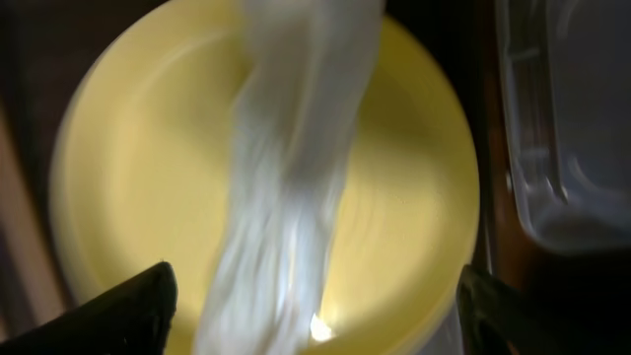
**Question:** What distance along the pointing axis separates the jaws from the yellow plate at [139, 182]? In m, please. Reply in plain English.
**Answer:** 0.072 m along the approach axis.

**Question:** How far do the fingertips need to slide left or right to match up with the yellow plate at [139, 182]? In m, please. Reply in plain English.
**Answer:** Should be 0.087 m to the left.

